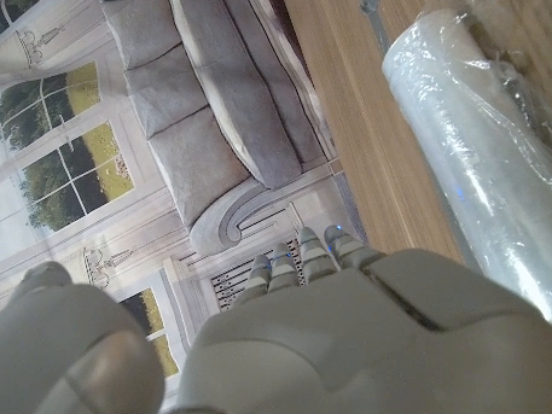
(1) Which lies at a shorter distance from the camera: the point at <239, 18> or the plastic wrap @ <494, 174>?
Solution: The plastic wrap @ <494, 174>
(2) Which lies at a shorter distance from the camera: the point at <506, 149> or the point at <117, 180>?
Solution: The point at <506, 149>
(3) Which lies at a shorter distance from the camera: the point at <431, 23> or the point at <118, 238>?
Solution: The point at <431, 23>
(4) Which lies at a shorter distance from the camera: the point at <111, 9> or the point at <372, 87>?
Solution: The point at <372, 87>
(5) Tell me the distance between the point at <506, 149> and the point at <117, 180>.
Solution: 23.2 in
